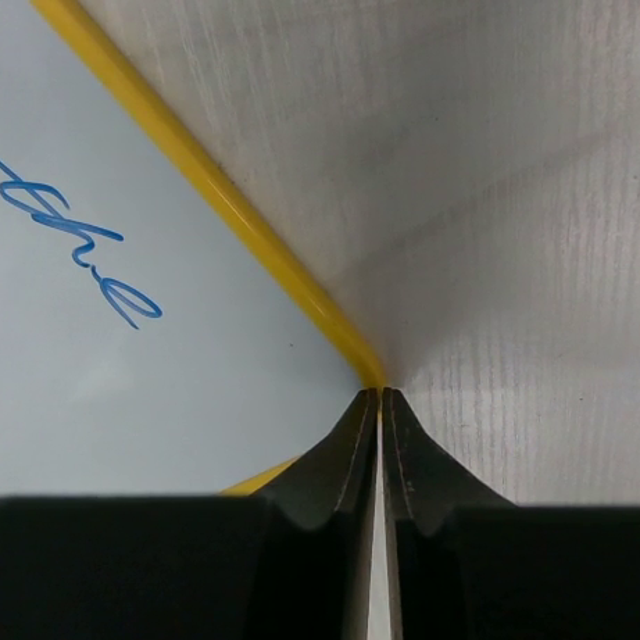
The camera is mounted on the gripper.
how far till the fingertips are even with the whiteboard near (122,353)
I need it in cm. Number only.
2.0

Left of the end effector or right of it, where's the whiteboard?
left

